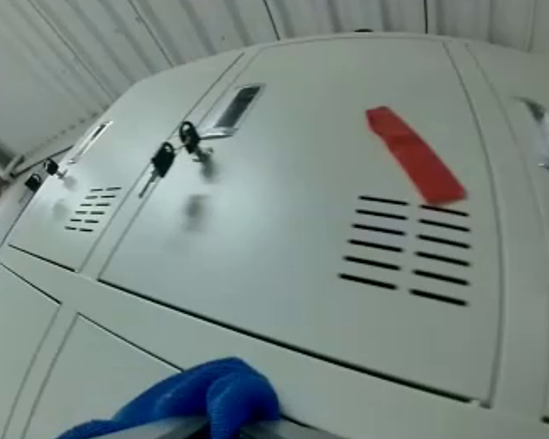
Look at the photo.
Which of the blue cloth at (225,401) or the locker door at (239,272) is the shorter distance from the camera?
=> blue cloth
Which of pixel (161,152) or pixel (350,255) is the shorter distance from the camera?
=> pixel (350,255)
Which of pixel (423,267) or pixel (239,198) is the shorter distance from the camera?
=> pixel (423,267)
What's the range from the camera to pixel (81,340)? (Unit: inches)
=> 5.3
